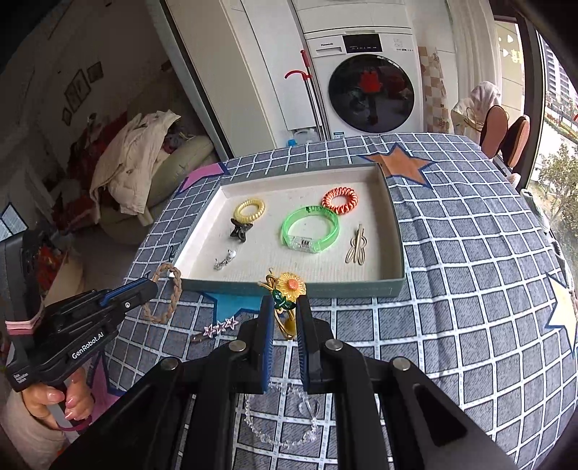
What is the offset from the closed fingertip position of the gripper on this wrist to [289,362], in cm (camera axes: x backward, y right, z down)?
(-6.7, 0.6, 7.6)

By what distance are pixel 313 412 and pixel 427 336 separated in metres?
0.128

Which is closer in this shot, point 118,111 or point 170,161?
point 170,161

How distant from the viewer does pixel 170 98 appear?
3.538 ft

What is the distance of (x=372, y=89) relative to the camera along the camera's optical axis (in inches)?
36.00

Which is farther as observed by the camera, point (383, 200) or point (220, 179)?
point (220, 179)

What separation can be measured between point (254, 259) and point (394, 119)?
1244 millimetres

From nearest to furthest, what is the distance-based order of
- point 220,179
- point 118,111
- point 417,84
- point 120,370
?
point 120,370 → point 220,179 → point 417,84 → point 118,111

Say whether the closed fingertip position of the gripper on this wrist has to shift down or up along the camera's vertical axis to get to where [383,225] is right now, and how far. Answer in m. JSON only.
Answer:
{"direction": "up", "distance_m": 0.064}

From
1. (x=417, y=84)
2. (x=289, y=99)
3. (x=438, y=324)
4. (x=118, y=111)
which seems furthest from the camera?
(x=118, y=111)

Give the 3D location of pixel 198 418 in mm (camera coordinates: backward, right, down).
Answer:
(-41, -21, 43)

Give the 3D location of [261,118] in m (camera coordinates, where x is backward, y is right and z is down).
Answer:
(-0.965, -0.106, -0.634)

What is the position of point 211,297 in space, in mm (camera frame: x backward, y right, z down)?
(-276, -93, 66)

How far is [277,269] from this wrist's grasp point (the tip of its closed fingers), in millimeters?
142

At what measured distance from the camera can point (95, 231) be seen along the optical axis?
197.5 centimetres

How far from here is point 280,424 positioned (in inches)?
6.15

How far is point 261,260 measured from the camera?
28.9 cm

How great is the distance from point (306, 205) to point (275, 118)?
101.3cm

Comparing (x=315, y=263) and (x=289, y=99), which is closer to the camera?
(x=315, y=263)

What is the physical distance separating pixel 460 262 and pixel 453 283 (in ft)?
0.111

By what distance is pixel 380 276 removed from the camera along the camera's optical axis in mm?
226

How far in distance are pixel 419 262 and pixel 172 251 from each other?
1.258 ft

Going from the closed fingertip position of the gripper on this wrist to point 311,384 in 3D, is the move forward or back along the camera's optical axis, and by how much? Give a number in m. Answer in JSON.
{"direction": "back", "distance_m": 0.068}

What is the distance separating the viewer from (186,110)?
105.5cm

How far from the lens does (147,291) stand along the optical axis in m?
0.182

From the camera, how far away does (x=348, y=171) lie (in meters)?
0.331

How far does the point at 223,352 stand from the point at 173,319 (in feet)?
0.804
